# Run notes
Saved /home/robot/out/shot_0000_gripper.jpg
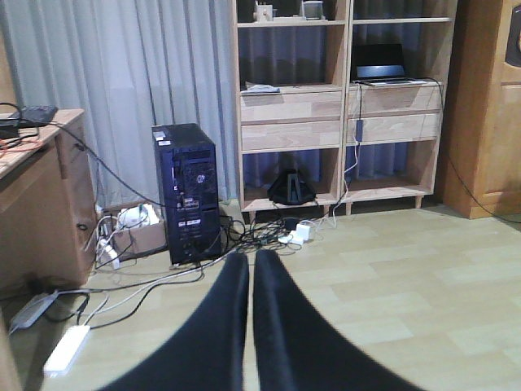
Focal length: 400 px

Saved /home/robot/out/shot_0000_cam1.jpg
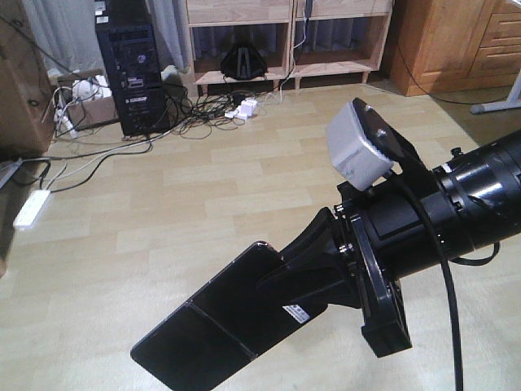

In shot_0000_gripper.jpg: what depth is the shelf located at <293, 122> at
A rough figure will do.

About 2.2 meters.

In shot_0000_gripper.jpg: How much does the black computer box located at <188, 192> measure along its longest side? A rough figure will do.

About 0.7 meters.

